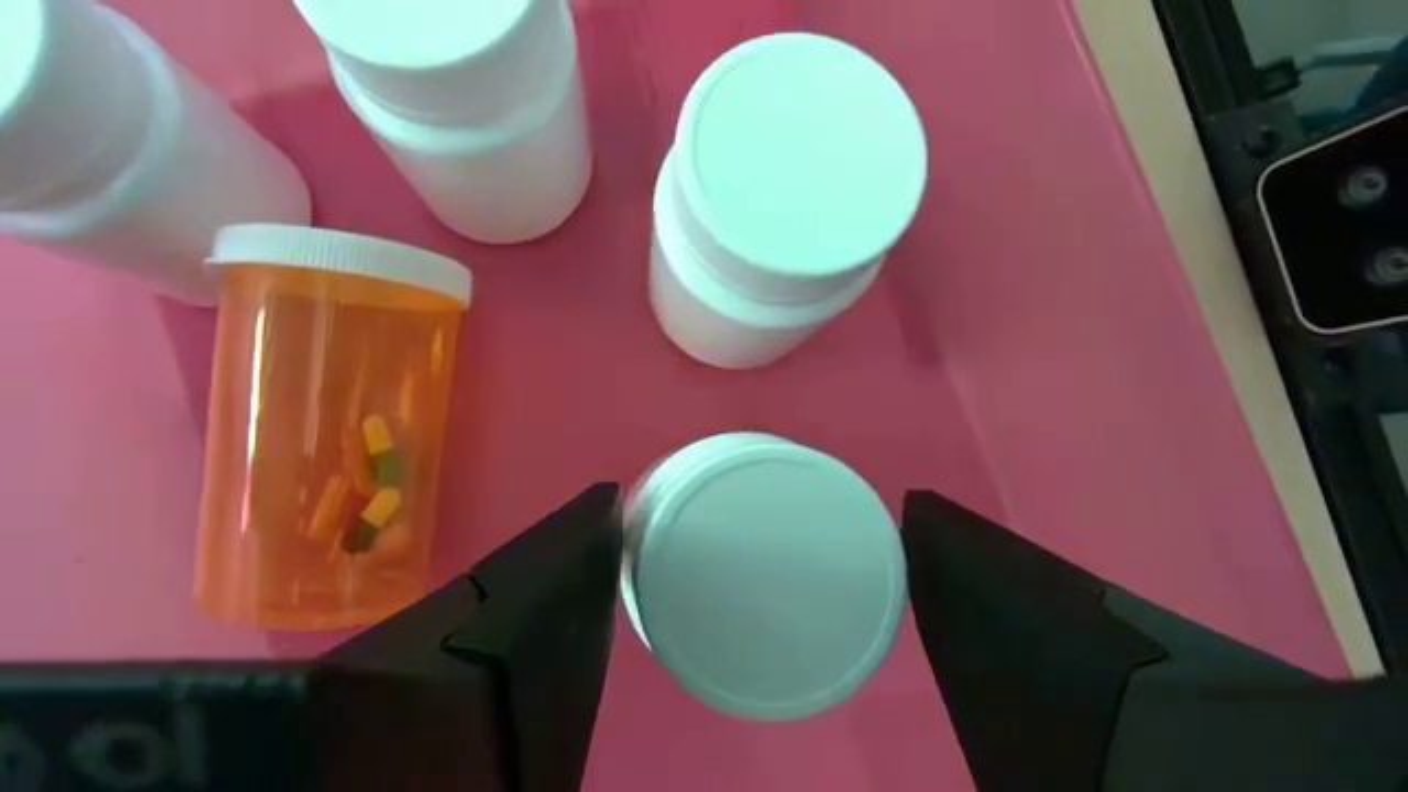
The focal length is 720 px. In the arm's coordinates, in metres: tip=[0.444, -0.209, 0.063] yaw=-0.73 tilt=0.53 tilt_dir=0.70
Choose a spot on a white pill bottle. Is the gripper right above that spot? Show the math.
White pill bottle: at (766, 577)
Where the gripper would land: (774, 526)
Gap right in the image ≈ -0.005 m
Gap up in the image ≈ -0.007 m
Image right, in the arm's axes = (cos(yaw), sin(yaw)) = (cos(-0.73), sin(-0.73)) = (0.745, -0.667)
Image up, in the arm's axes = (-sin(yaw), cos(yaw)) = (0.667, 0.745)
Move = gap right × image right + gap up × image up = -0.005 × (0.745, -0.667) + (-0.007) × (0.667, 0.745) = (-0.008, -0.002) m
New position = tip + move = (0.444, -0.209) + (-0.008, -0.002) = (0.436, -0.211) m
Length of the move = √((-0.008)² + (-0.002)²) = 0.008 m
Lined up (within 0.02 m)? 0.008 < 0.02, so yes
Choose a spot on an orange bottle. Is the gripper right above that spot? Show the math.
Orange bottle: at (331, 441)
Where the gripper would land: (774, 526)
Gap right in the image ≈ -0.076 m
Gap up in the image ≈ 0.016 m
Image right, in the arm's axes = (cos(yaw), sin(yaw)) = (cos(-0.73), sin(-0.73)) = (0.745, -0.667)
Image up, in the arm's axes = (-sin(yaw), cos(yaw)) = (0.667, 0.745)
Move = gap right × image right + gap up × image up = -0.076 × (0.745, -0.667) + 0.016 × (0.667, 0.745) = (-0.046, 0.063) m
New position = tip + move = (0.444, -0.209) + (-0.046, 0.063) = (0.398, -0.146) m
Length of the move = √((-0.046)² + 0.063²) = 0.078 m
Lined up (within 0.02 m)? 0.078 ≥ 0.02, so no
